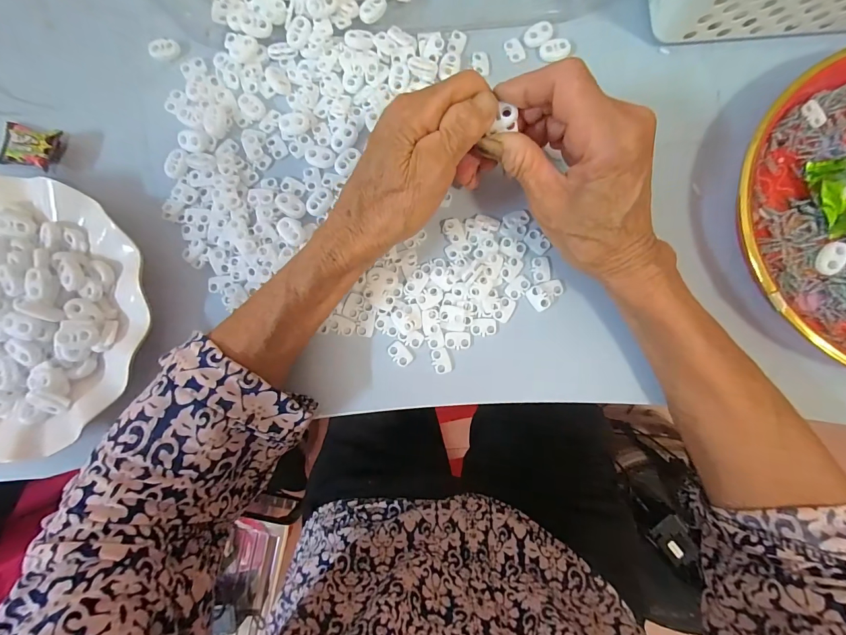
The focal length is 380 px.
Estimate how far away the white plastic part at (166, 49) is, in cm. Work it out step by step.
Opposite edges: (147, 49), (181, 49)
Real size ≈ 2.5 cm
Size in the image = 181 - 147 = 34 px
Depth = focal length × real size / size in the image = 380 × 2.5 / 34 = 27.9 cm
